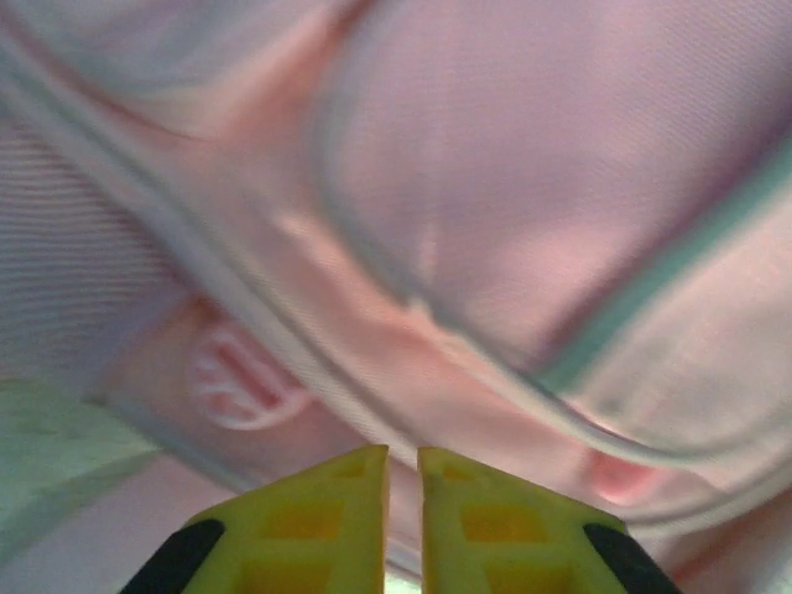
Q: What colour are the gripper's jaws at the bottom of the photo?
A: The jaws are mostly yellow.
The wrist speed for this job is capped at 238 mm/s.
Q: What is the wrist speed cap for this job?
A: 238 mm/s
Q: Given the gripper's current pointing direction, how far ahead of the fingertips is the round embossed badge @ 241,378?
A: 4.4 cm
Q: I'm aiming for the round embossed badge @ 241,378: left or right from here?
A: left
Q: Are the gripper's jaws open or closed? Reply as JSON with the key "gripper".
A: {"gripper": "closed"}
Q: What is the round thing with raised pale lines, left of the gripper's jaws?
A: A round embossed badge
